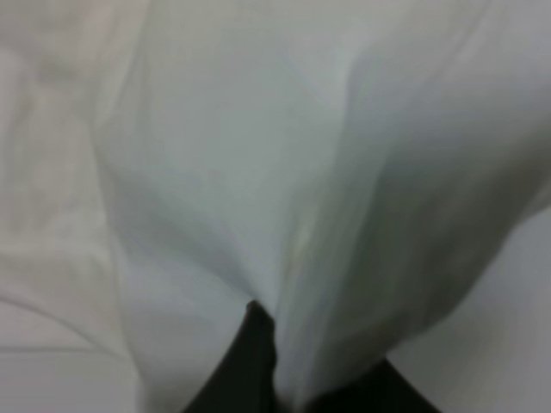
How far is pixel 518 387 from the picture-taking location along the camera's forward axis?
0.969 ft

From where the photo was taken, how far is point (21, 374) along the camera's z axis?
8.88 inches

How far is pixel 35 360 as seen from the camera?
225 millimetres
